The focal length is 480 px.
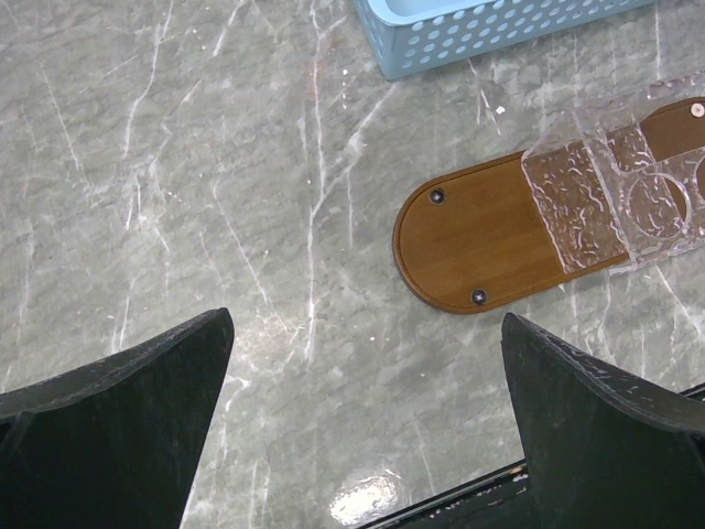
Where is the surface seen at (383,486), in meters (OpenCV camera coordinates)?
(0.022, 0.154, 0.327)

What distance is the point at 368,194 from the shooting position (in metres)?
0.36

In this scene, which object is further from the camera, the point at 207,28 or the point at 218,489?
the point at 207,28

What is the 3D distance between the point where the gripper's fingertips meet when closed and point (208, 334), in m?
0.05

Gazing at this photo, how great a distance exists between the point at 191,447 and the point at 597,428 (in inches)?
3.77

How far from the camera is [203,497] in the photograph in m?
0.32

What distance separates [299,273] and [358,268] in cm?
4.4

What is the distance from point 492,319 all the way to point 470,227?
72mm

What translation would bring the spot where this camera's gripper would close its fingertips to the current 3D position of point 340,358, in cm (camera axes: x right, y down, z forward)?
(-1.2, 4.9, 19.2)

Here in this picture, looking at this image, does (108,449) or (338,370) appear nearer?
(108,449)

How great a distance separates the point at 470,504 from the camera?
1.065 feet

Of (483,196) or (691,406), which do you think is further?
(483,196)

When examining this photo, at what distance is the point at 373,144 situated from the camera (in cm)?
36.9

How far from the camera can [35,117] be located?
0.37 metres

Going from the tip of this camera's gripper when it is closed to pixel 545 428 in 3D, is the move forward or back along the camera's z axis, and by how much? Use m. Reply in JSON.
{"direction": "back", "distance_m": 0.043}

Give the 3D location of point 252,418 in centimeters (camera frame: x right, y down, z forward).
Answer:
(-6.8, 10.6, 33.3)

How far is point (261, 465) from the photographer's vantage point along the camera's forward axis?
32.8cm

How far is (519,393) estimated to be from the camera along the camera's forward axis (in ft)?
0.42

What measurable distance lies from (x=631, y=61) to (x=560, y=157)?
0.14 metres

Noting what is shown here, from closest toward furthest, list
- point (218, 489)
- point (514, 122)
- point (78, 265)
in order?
point (218, 489) < point (78, 265) < point (514, 122)

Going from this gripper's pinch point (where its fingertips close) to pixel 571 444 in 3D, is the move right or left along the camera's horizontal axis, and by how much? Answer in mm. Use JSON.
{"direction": "right", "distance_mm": 40}

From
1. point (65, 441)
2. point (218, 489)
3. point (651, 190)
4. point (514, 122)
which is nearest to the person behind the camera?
point (65, 441)

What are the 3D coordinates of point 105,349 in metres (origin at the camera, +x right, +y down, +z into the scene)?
(-0.170, 0.059, 0.338)

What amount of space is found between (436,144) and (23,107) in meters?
0.31

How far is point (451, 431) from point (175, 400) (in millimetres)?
262

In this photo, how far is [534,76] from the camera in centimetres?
38.2

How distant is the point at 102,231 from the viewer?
0.35 metres
